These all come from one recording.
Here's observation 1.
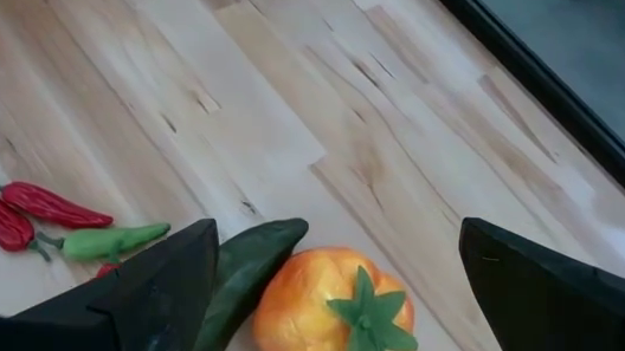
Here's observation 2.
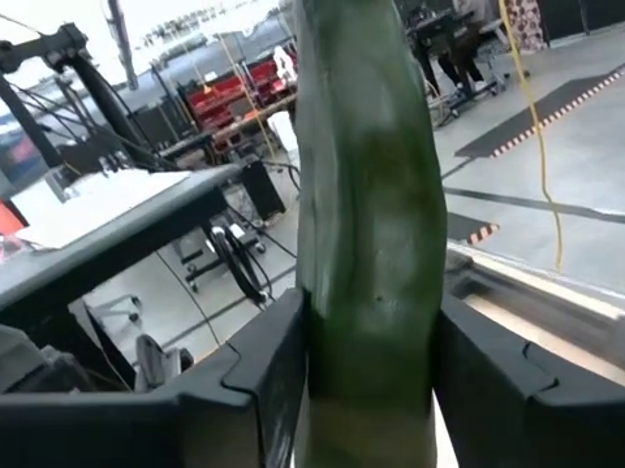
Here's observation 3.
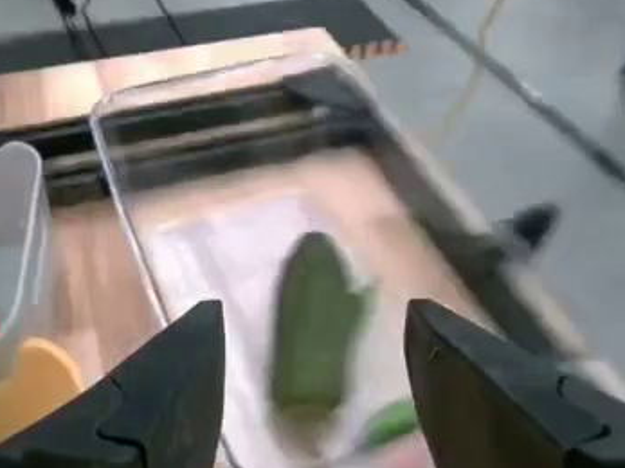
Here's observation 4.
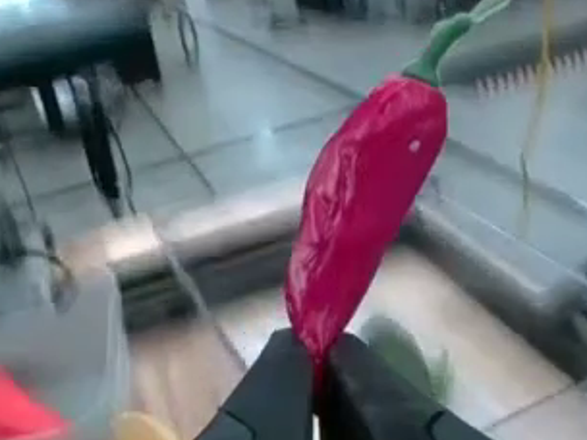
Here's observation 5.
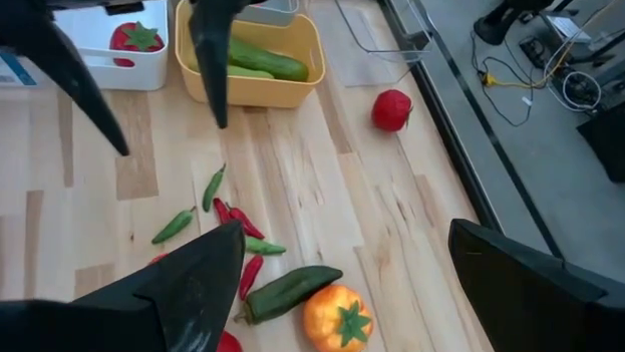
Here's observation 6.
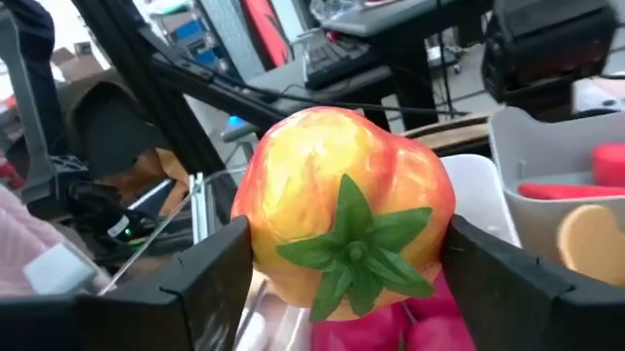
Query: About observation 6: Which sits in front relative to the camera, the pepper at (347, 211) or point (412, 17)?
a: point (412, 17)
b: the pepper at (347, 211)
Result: b
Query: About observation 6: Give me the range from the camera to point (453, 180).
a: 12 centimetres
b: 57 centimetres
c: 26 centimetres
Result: c
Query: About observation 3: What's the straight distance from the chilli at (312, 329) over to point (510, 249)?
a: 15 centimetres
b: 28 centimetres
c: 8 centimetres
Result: a
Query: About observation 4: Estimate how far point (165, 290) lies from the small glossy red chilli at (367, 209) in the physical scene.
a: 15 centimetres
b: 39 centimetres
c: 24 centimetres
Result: b
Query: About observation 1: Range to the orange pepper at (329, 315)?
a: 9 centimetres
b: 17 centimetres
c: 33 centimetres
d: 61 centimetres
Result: b
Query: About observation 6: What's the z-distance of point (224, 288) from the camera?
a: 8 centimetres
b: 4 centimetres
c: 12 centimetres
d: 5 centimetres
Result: a
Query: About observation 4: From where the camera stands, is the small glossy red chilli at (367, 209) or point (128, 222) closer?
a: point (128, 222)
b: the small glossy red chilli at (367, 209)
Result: b
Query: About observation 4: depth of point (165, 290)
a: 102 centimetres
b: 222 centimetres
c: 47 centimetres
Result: c
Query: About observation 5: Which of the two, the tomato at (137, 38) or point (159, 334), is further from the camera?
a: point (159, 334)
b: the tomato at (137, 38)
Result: b
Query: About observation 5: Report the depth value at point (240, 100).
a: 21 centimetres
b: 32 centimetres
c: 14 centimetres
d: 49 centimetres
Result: d
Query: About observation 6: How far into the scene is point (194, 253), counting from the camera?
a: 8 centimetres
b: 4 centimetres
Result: a
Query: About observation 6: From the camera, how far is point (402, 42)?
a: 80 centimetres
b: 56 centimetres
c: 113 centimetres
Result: b
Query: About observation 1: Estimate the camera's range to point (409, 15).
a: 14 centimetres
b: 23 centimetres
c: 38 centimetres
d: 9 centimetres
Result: c
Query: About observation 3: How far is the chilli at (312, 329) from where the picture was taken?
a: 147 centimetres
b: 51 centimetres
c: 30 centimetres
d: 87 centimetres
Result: c
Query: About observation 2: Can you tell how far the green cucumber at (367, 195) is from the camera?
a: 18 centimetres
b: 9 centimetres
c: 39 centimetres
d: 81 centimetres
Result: b
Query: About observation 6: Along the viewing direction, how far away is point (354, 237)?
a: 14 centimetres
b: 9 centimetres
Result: b
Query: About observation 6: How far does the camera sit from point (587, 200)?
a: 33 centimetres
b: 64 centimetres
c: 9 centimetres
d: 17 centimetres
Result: d
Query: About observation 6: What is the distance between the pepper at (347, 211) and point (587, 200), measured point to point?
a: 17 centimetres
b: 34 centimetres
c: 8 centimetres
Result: a
